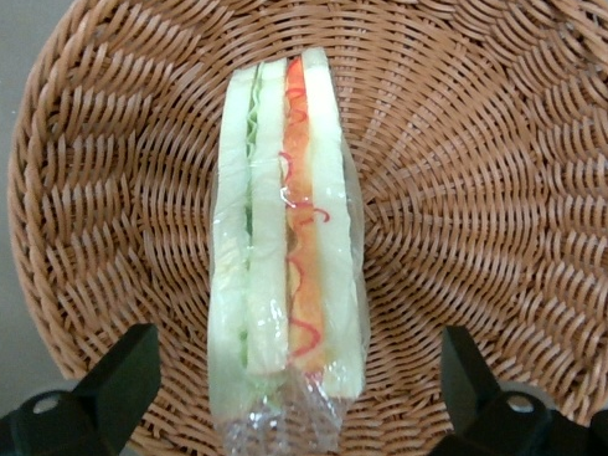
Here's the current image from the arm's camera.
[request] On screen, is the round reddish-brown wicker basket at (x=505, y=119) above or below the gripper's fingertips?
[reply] Above.
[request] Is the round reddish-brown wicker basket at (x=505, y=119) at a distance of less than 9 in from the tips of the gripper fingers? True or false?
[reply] True.
